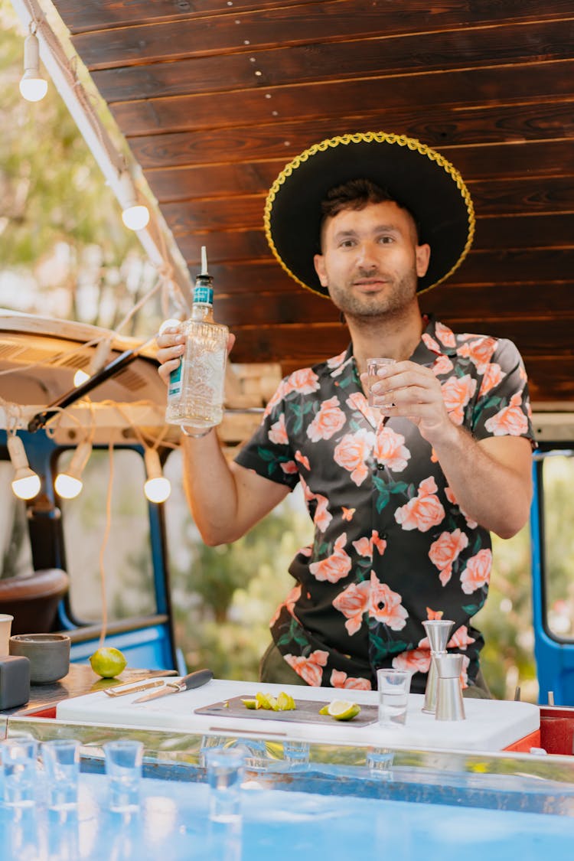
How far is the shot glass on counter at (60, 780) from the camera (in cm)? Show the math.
Endpoints: (60, 739), (60, 811)
Actual span ≈ 10.3 cm
Span in pixels = 811 - 739 = 72 px
Focal length ≈ 1080 px
Distance from the camera = focal length × actual span / span in pixels = 1080 × 10.3 / 72 = 154.5 cm
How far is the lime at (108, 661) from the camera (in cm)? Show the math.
Endpoints: (89, 662), (126, 662)
Actual span ≈ 9.0 cm
Span in pixels = 126 - 89 = 37 px
Distance from the camera = focal length × actual span / span in pixels = 1080 × 9.0 / 37 = 262.7 cm
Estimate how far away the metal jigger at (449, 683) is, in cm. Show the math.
Endpoints: (448, 653), (450, 721)
Actual span ≈ 12.7 cm
Span in pixels = √((450 - 448)² + (721 - 653)²) = 68 px
Distance from the camera = focal length × actual span / span in pixels = 1080 × 12.7 / 68 = 201.7 cm
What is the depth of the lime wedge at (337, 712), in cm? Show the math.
Endpoints: (319, 711), (360, 711)
Actual span ≈ 7.8 cm
Span in pixels = 360 - 319 = 41 px
Distance from the camera = focal length × actual span / span in pixels = 1080 × 7.8 / 41 = 205.5 cm
